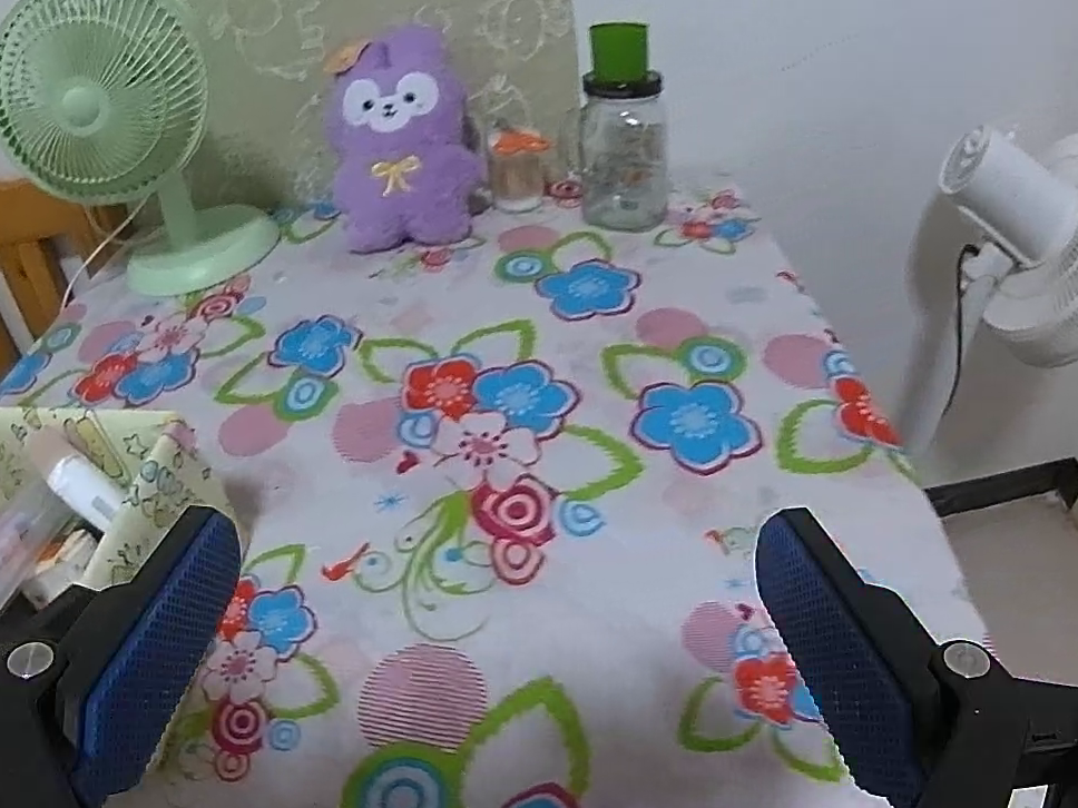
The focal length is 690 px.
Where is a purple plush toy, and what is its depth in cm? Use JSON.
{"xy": [404, 178], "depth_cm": 61.3}
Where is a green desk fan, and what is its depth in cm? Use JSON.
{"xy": [96, 63], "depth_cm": 46.0}
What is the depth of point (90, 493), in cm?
28.0
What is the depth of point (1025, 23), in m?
0.60
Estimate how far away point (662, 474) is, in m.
0.38
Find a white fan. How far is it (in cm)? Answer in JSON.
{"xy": [1072, 224], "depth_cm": 53.2}
